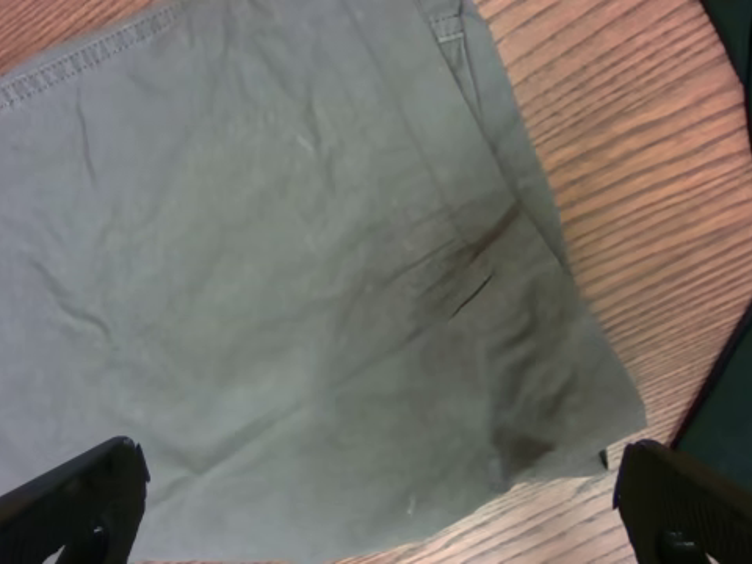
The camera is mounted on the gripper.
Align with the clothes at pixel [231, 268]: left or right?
Left.

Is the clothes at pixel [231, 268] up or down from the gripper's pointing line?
Down.

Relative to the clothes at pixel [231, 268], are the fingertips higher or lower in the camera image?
Lower.

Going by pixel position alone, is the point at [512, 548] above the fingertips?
No.

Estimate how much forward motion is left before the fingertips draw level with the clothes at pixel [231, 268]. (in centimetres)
17.7 centimetres.

